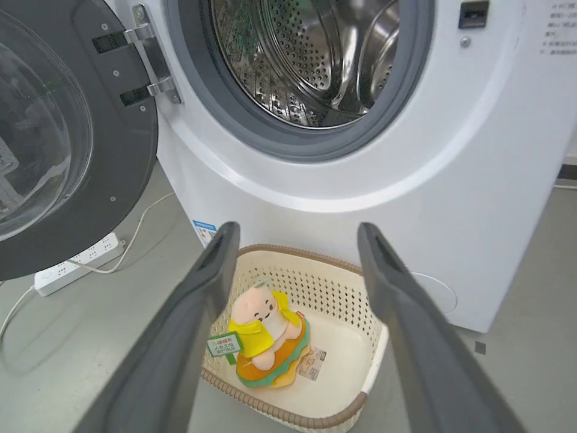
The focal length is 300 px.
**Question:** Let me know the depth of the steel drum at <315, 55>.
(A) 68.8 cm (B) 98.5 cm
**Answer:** A

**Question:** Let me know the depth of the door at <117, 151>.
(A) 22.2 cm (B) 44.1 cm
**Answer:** B

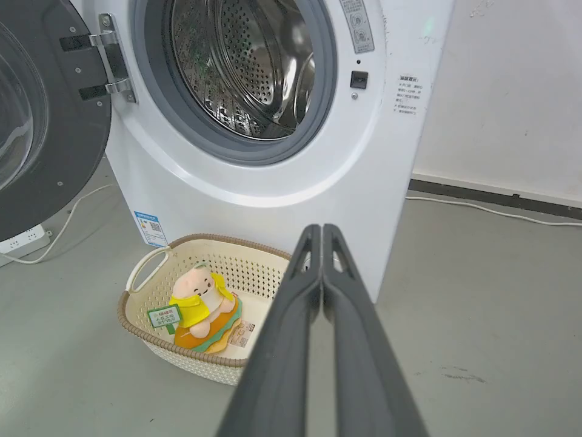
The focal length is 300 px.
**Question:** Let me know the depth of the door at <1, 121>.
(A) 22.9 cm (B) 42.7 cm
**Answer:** B

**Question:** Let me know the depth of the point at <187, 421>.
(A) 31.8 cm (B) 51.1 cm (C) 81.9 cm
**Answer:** B

